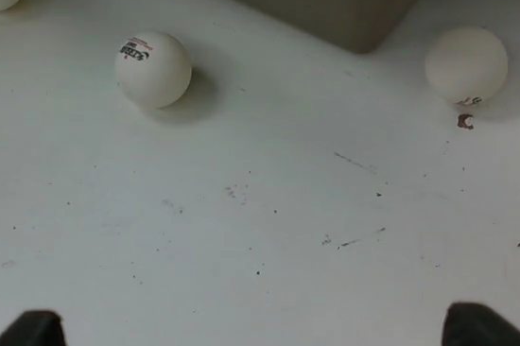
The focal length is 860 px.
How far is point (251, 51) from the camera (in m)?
0.477
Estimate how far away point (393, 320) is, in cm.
38.2
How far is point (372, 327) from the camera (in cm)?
38.0
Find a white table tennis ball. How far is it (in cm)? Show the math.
Location: (152, 65)
Edge pixels: (144, 33), (163, 107)
Size in pixels = √((163 - 144)² + (107 - 33)²) = 76 px
Physical size ≈ 3.8 cm
Distance = focal length × physical size / size in pixels = 860 × 3.8 / 76 = 43.0 cm
